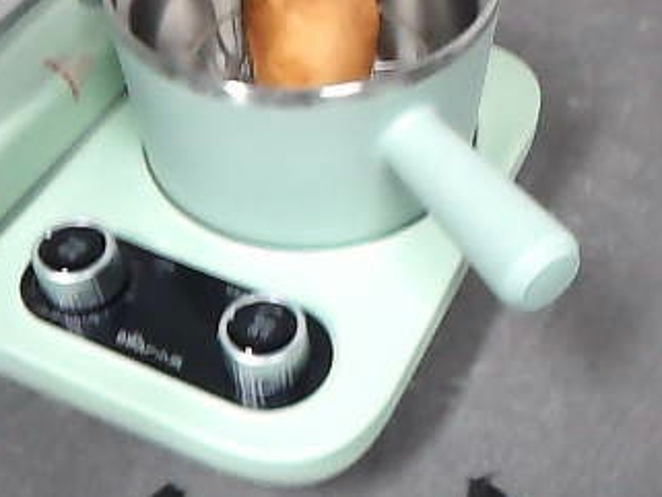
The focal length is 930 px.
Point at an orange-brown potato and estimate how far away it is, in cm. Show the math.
Position in the image: (310, 5)
Edge pixels: (244, 8), (378, 8)
Apparent size = 378 - 244 = 134 px
True size ≈ 5.3 cm
Depth = focal length · true size / apparent size = 930 · 5.3 / 134 = 36.8 cm
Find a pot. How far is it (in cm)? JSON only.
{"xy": [328, 166], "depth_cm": 34.7}
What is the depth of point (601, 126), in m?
0.509
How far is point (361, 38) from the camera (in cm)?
36.6
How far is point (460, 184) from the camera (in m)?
0.321
